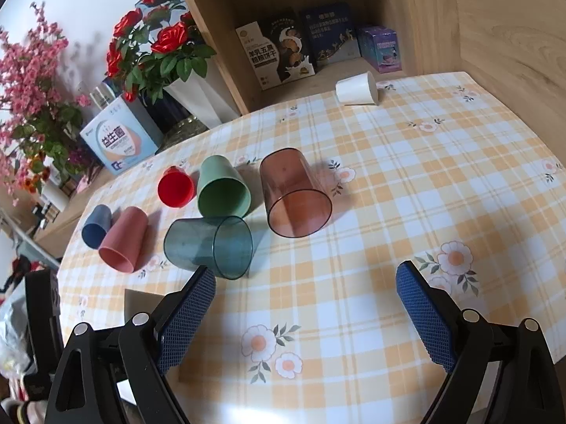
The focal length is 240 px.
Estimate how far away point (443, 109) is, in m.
0.351
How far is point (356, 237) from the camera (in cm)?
25.3
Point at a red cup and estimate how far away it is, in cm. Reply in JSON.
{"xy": [175, 188], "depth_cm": 38.0}
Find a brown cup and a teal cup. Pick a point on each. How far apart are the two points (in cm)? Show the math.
Brown cup: pixel (297, 204), depth ≈ 23.8 cm
Teal cup: pixel (223, 193), depth ≈ 33.3 cm
Gap across the image ≈ 10.9 cm
Depth gap = 33.3 − 23.8 = 9.5 cm
Straight-line distance = √(gap across the image² + depth gap²) = √(10.9² + 9.5²) = 14.5 cm
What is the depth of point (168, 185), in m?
0.367
